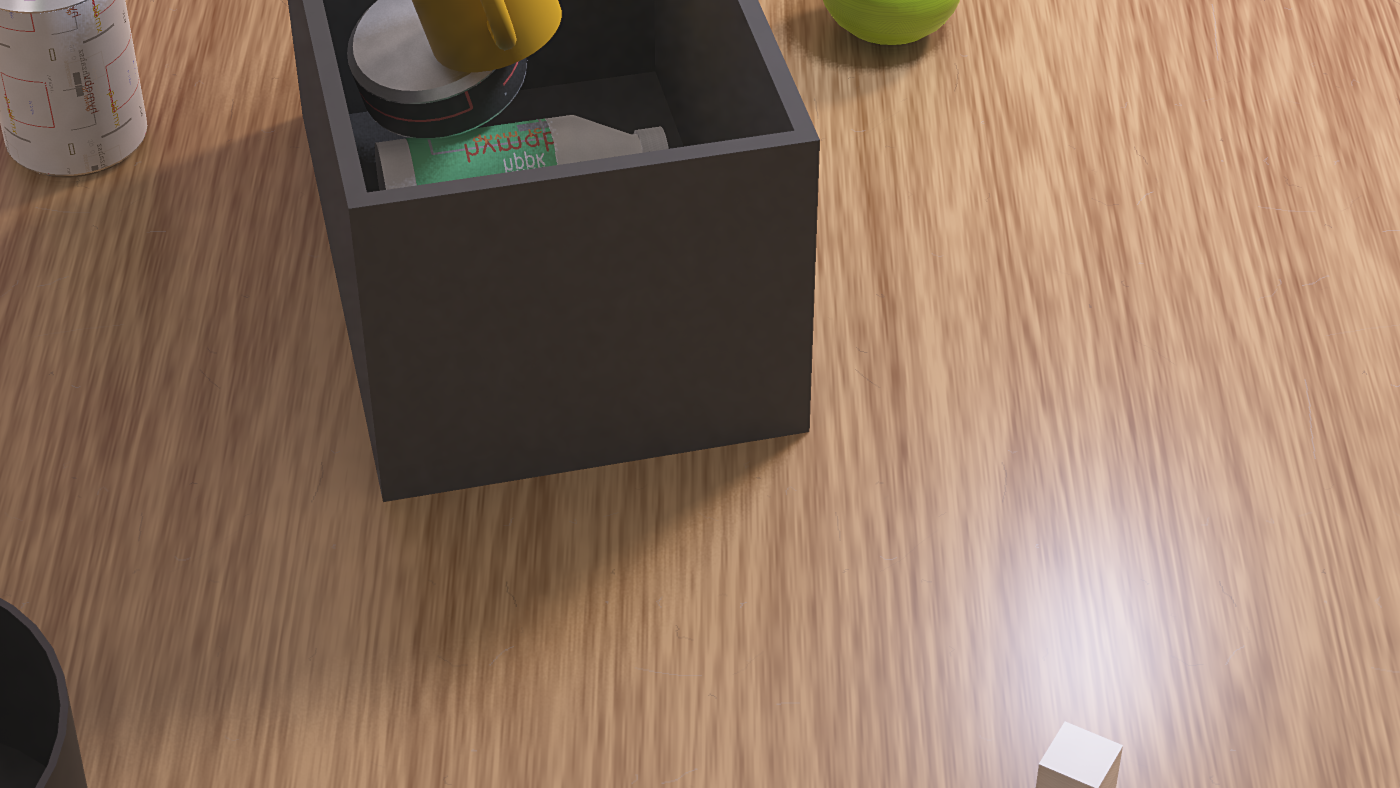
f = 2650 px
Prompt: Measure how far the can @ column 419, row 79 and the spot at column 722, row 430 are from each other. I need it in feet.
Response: 0.8 feet

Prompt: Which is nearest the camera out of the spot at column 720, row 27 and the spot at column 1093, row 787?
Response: the spot at column 1093, row 787

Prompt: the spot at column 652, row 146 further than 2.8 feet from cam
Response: yes

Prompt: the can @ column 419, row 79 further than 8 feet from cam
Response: no

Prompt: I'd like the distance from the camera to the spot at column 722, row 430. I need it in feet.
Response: 4.0 feet

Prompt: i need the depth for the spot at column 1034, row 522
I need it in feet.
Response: 3.9 feet

